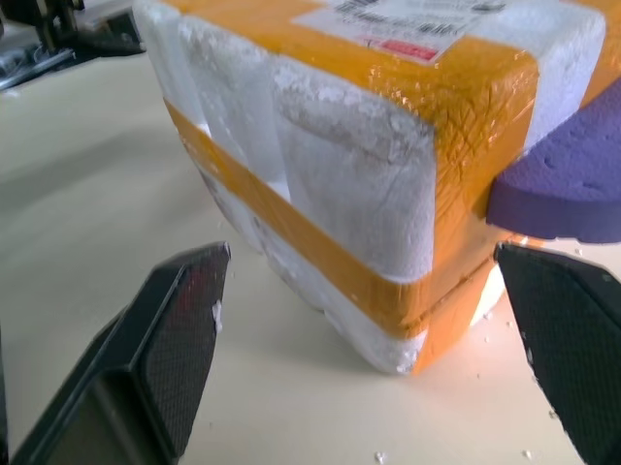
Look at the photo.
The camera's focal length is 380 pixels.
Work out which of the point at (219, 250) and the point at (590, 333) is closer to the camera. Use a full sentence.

Between the point at (219, 250) and the point at (590, 333), the one closer to the camera is the point at (590, 333).

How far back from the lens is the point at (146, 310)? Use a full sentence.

In this image, the depth of the point at (146, 310) is roughly 67 mm.

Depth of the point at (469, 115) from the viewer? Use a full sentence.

The point at (469, 115) sits 92 mm from the camera.

